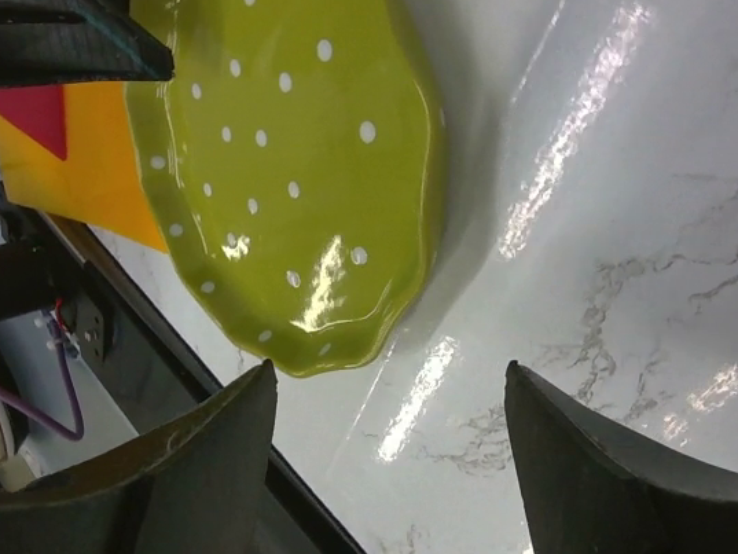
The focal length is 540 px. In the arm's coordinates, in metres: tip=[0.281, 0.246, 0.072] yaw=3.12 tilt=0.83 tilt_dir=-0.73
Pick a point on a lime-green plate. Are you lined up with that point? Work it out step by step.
Lime-green plate: at (292, 143)
Spot straight below the gripper: (502, 310)
Error right in the image ~ -0.097 m
Error up in the image ~ 0.054 m
Image right, in the arm's axes = (cos(yaw), sin(yaw)) = (cos(3.12), sin(3.12)) = (-1.000, 0.022)
Image up, in the arm's axes = (-sin(yaw), cos(yaw)) = (-0.022, -1.000)
Move = error right * image right + error up * image up = -0.097 * (-1.000, 0.022) + 0.054 * (-0.022, -1.000) = (0.096, -0.056) m
Goal = tip + move = (0.281, 0.246) + (0.096, -0.056) = (0.377, 0.190) m
Length of the move = sqrt(0.096**2 + (-0.056)**2) = 0.111 m
Lined up (within 0.02 m)? 0.111 >= 0.02, so no
